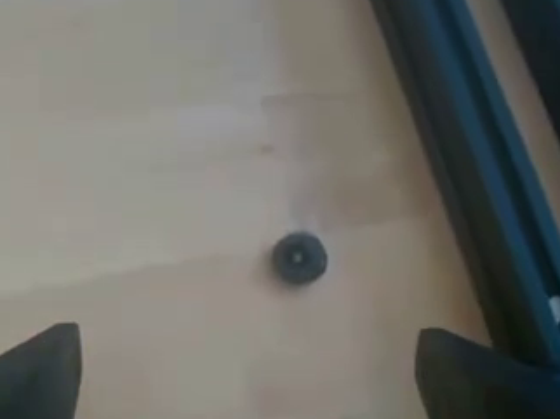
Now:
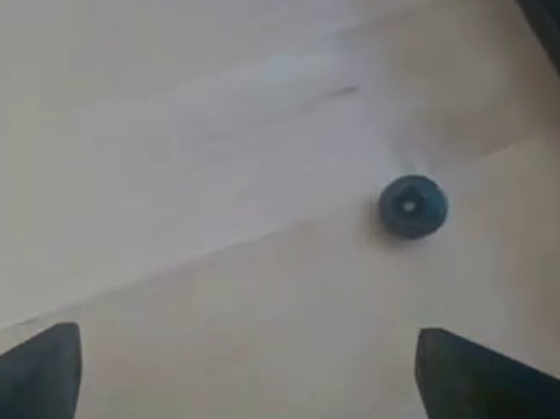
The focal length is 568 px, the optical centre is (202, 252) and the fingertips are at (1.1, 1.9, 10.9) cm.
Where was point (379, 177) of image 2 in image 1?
[277, 229]
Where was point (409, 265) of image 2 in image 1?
[291, 308]
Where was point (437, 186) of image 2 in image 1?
[321, 244]
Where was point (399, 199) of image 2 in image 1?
[290, 250]
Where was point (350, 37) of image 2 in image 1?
[272, 104]
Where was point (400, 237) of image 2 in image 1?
[288, 282]
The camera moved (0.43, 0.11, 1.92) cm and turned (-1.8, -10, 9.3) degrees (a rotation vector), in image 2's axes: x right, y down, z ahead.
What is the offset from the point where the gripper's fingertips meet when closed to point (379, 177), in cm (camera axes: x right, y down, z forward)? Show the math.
Same point in image 1: (277, 229)
Lens distortion: small
With the camera's turn undone = (277, 229) rotated by (1.8, 10, -9.3) degrees = (375, 189)
Parallax in y = 189 - 177 = 12 px
Pixels from centre = 189 - 252 = -63 px
Depth = (focal length * move down - pixels from centre * move ahead) / parallax = (568 * 0.11 - (-63) * 1.92) / 12 = (62.48 - (-120.96)) / 12 = 183.44 / 12 = 15.3 cm
Right of the camera = (x - centre x) * depth / focal length = (379 - 202) * 15.3 / 568 = 4.8 cm
Down from the camera = (y - centre y) * depth / focal length = (177 - 252) * 15.3 / 568 = -2.0 cm
Offset = (right, down, depth) - fingertips = (4.8, -2.0, 15.3) - (1.1, 1.9, 10.9) = (3.7, -3.9, 4.4) cm
Between the fingers? no
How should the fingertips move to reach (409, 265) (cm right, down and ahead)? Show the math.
Same point in image 1: (291, 308)
Lens distortion: small
With the camera's turn undone = (291, 308) rotated by (1.8, 10, -9.3) degrees = (403, 268)
Parallax in x = 403 - 409 = -6 px, too small to triangulate
Depth by eye: about 14.7 cm
Right of the camera = (x - centre x) * depth / focal length = (409 - 202) * 14.7 / 568 = 5.4 cm
Down from the camera = (y - centre y) * depth / focal length = (265 - 252) * 14.7 / 568 = 0.3 cm
Offset = (right, down, depth) - fingertips = (5.4, 0.3, 14.7) - (1.1, 1.9, 10.9) = (4.3, -1.6, 3.8) cm
Between the fingers? no
